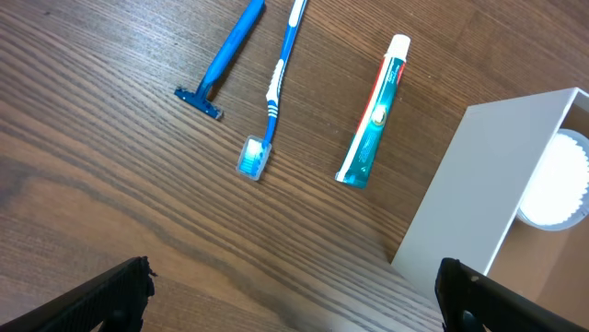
From the camera's view, to which side is the gripper displaced from the blue razor near 195,98, right or left?
Answer:
Right.
If the camera turned toward the blue razor near 195,98 and badly overshot, from which edge of the view would the blue razor near 195,98 leave, left or right?
Answer:
Right.
